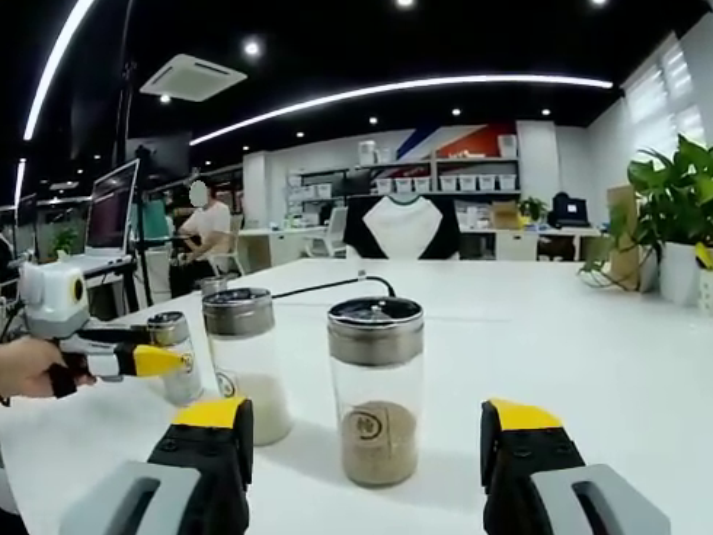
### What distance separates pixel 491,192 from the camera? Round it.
4.4 m.

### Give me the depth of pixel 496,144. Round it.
4.5 m.

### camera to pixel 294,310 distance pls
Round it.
0.6 m.

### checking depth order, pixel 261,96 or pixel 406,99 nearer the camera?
Pixel 261,96.

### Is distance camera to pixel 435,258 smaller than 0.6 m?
No.

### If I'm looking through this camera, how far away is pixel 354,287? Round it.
0.7 m.

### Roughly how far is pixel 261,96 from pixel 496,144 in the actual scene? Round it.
3.8 m.

